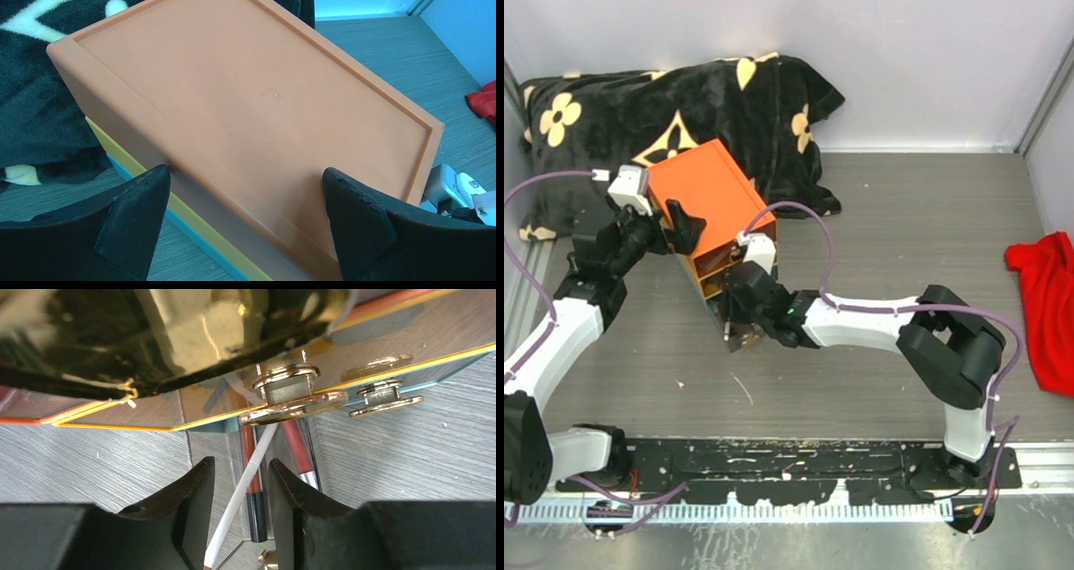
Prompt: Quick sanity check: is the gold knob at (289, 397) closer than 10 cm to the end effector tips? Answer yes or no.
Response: yes

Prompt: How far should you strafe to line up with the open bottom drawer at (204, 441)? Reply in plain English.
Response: 3.4 cm to the left to line up with the open bottom drawer at (204, 441).

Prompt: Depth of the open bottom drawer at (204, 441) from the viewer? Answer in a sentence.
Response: The camera is 23.6 cm from the open bottom drawer at (204, 441).

